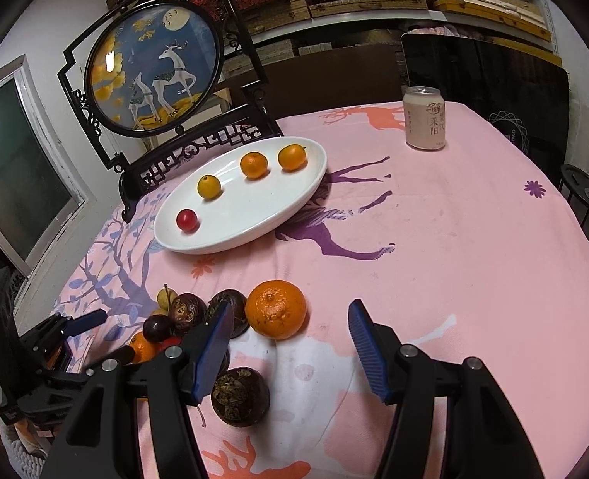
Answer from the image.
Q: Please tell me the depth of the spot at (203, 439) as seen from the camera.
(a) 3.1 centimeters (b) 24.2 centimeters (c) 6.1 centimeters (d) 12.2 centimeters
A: d
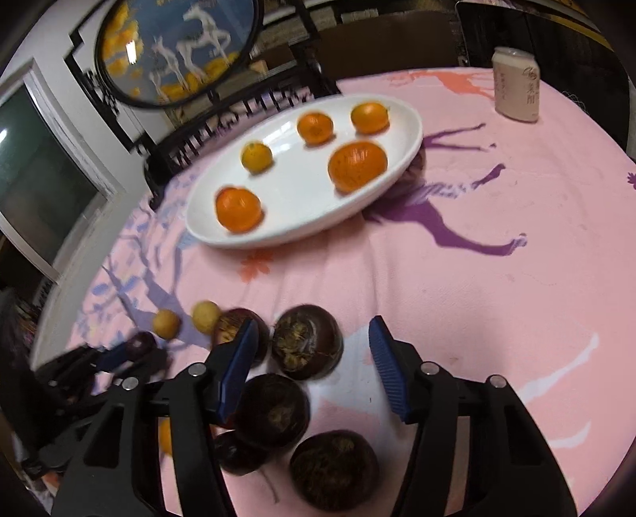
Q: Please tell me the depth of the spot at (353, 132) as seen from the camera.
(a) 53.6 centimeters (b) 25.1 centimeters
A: b
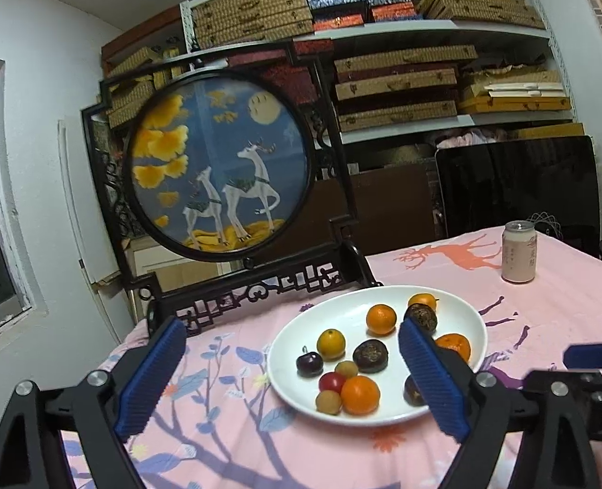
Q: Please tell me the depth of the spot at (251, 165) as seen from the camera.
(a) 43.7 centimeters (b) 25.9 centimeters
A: a
